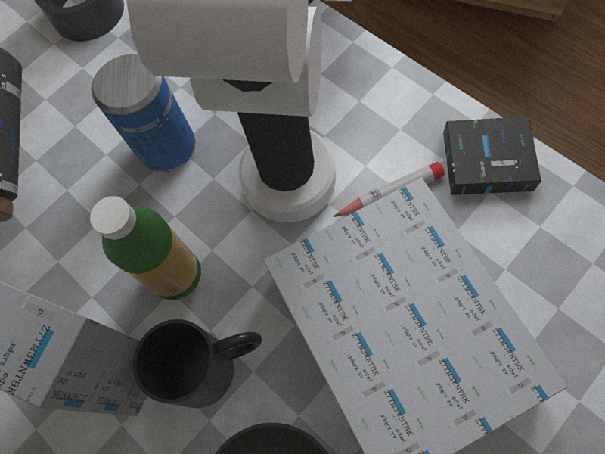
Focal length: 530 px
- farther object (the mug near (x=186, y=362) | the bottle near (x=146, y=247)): The mug
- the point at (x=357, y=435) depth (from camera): 41cm
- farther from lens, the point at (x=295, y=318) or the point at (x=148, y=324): The point at (x=148, y=324)
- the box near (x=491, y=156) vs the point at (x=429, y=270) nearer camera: The point at (x=429, y=270)
